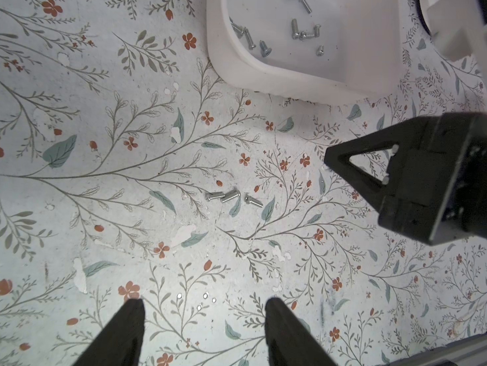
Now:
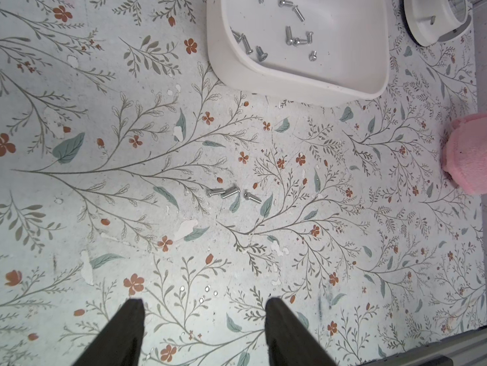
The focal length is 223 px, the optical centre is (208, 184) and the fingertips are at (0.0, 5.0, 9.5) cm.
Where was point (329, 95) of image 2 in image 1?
[336, 92]
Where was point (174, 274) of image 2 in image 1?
[171, 281]
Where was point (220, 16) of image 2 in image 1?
[220, 9]
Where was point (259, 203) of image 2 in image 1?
[261, 207]
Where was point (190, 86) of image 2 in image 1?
[188, 84]
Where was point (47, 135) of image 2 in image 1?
[36, 138]
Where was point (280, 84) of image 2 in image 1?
[284, 82]
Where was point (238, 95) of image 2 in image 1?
[239, 93]
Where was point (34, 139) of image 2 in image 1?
[23, 142]
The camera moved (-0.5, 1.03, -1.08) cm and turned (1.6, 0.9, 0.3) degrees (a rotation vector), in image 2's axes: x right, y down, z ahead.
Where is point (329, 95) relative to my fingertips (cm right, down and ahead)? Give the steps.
Same point in image 1: (336, 92)
Lens distortion: small
With the camera's turn undone = (336, 92) rotated by (-1.6, -0.9, -0.3) degrees = (330, 99)
Disparity in y = 99 − 95 = 4 px, too small to triangulate
Depth by eye ≈ 25.8 cm
Right of the camera ≈ 14.1 cm
Down from the camera ≈ -9.7 cm
Offset = (right, down, depth) − fingertips = (14.1, -9.7, 25.8) − (0.0, 5.0, 9.5) = (14.1, -14.7, 16.3) cm
Between the fingers? no
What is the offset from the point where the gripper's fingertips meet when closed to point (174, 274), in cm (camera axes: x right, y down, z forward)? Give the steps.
Same point in image 1: (171, 281)
Lens distortion: small
With the camera's turn undone = (171, 281) rotated by (-1.6, -0.9, -0.3) degrees = (167, 289)
Disparity in y = 289 − 274 = 15 px
Pixels from centre = 289 − 184 = 105 px
Depth = (focal length × move down − pixels from centre × move ahead) ÷ disparity = (223 × 1.03 − 105 × (-1.08)) ÷ 15 = (229.69 − (-113.4)) ÷ 15 = 343.09 ÷ 15 = 22.9 cm
Right of the camera ≈ -3.4 cm
Down from the camera ≈ 8.7 cm
Offset = (right, down, depth) − fingertips = (-3.4, 8.7, 22.9) − (0.0, 5.0, 9.5) = (-3.4, 3.7, 13.4) cm
Between the fingers? no
